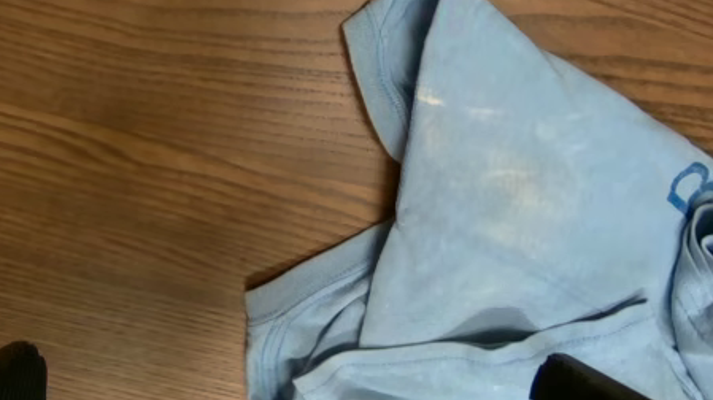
### I need the approach-axis distance from the fingertips to the fabric @ (578, 242).
a) 12.8 inches
b) 6.0 inches
b

### left or right for the fabric @ (578, 242)
a) right
b) left
a

